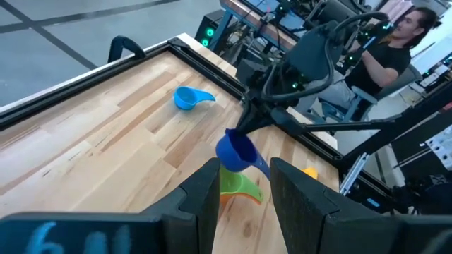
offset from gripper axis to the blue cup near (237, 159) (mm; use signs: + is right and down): [6, 125]
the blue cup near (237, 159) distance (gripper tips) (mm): 279
